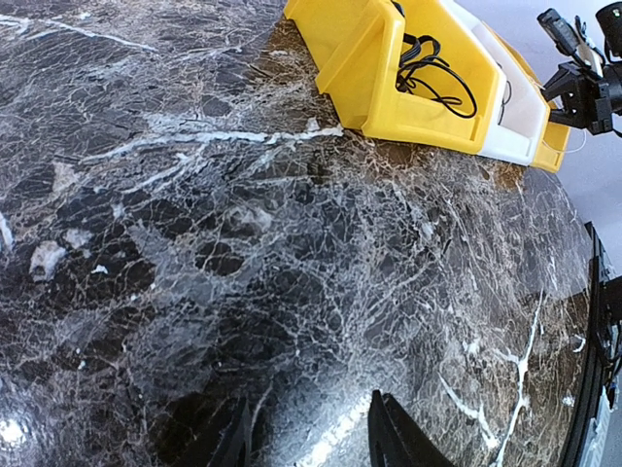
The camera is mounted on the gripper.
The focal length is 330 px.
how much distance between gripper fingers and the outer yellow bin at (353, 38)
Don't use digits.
eighteen centimetres
